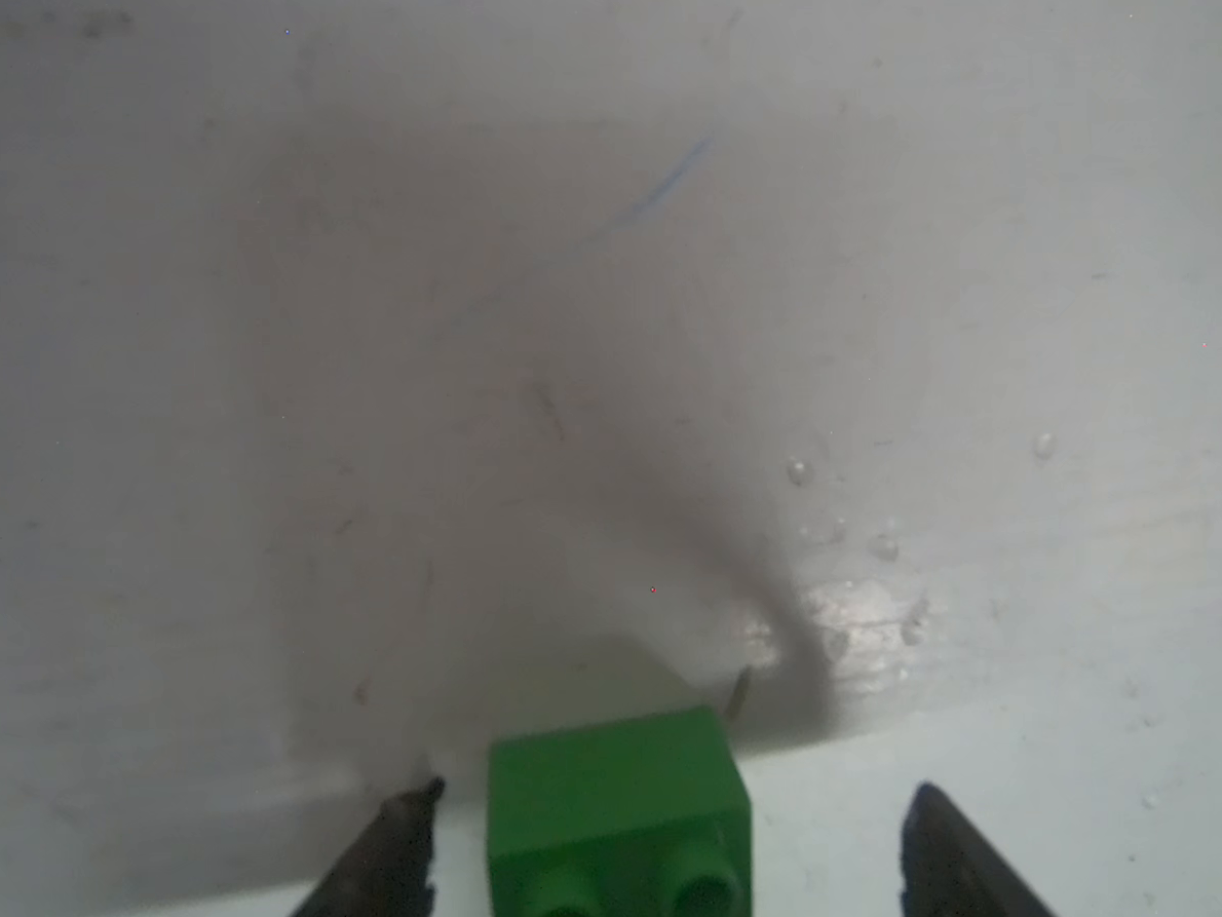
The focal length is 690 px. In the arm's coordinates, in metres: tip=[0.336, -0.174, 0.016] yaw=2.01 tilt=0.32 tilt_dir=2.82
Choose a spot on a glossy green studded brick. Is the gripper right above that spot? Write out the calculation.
Glossy green studded brick: pixel (618, 849)
Spot straight below the gripper: (660, 819)
Error right in the image ~ -0.008 m
Error up in the image ~ 0.011 m, ignoring height (the point only appears below the landing spot because of the viewpoint)
Image right, in the arm's axes = (cos(yaw), sin(yaw)) = (cos(2.01), sin(2.01)) = (-0.425, 0.905)
Image up, in the arm's axes = (-sin(yaw), cos(yaw)) = (-0.905, -0.425)
Move = error right * image right + error up * image up = -0.008 * (-0.425, 0.905) + 0.011 * (-0.905, -0.425) = (-0.007, -0.012) m
Target = tip + move = (0.336, -0.174) + (-0.007, -0.012) = (0.329, -0.186) m
Length of the move = sqrt((-0.007)**2 + (-0.012)**2) = 0.014 m
Lined up (within 0.02 m)? 0.014 < 0.02, so yes
